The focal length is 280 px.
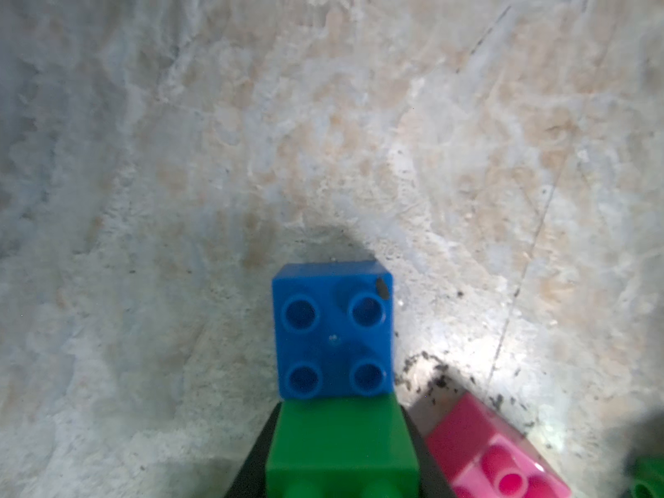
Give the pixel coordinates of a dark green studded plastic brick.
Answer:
[341, 436]

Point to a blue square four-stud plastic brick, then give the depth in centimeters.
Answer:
(334, 330), 7.6 centimeters

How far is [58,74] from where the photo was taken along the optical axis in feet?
0.29

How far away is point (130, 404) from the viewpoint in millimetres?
100

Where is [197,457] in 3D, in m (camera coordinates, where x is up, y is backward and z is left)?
(-0.072, -0.102, 0.049)

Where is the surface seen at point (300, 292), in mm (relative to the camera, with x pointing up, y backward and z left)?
(-11, -74, 8)

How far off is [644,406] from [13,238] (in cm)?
22.9

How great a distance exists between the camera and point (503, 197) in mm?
92

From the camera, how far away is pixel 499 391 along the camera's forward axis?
10.1 centimetres

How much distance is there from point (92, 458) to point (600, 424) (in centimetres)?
19.0

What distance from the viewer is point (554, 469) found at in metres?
0.10

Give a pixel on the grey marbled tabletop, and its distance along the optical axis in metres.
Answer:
(115, 172), 0.091 metres

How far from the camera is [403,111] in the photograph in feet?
0.29

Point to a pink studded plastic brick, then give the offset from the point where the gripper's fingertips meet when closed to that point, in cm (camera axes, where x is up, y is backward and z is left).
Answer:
(491, 452), offset (-0.6, 1.1, -4.7)

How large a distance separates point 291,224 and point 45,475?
12.6 cm

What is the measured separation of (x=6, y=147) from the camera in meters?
0.09

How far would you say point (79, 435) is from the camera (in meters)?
0.10

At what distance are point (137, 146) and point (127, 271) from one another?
0.125 ft
